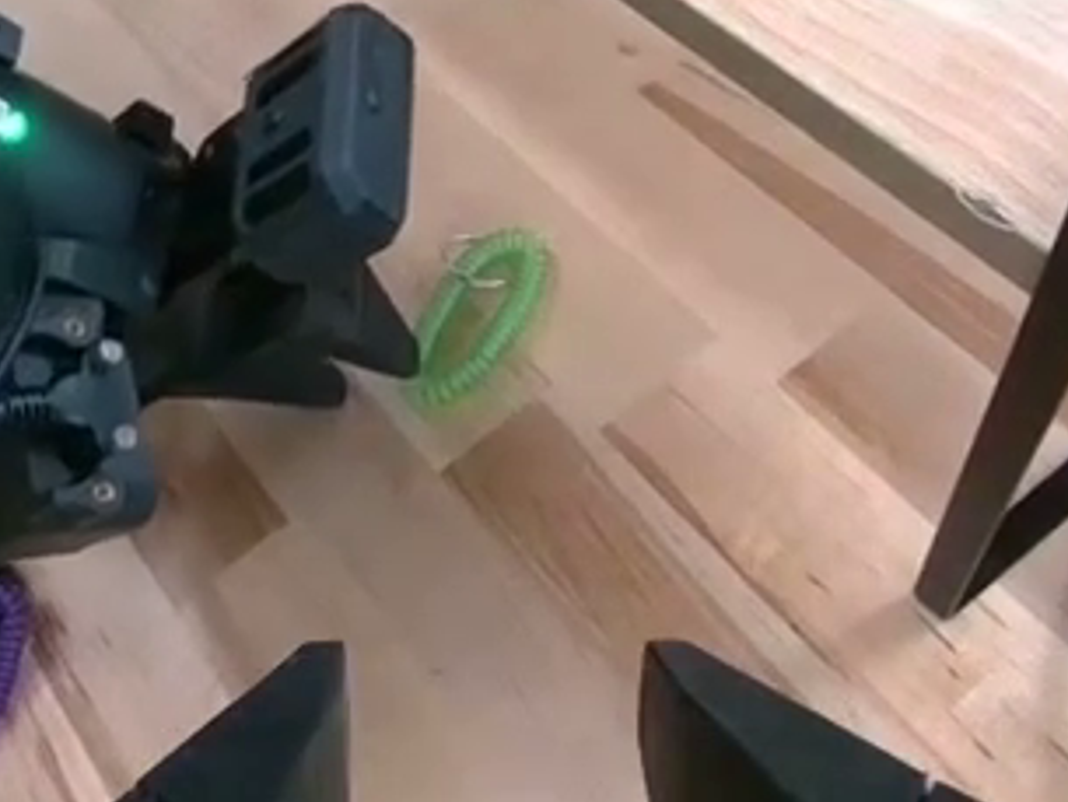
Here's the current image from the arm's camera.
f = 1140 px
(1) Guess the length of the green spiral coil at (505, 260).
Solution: 2.6 in
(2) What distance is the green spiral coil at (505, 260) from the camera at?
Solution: 14.4 in
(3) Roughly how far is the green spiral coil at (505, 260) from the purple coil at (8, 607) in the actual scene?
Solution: 7.5 in
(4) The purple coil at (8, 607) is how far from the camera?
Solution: 13.7 in
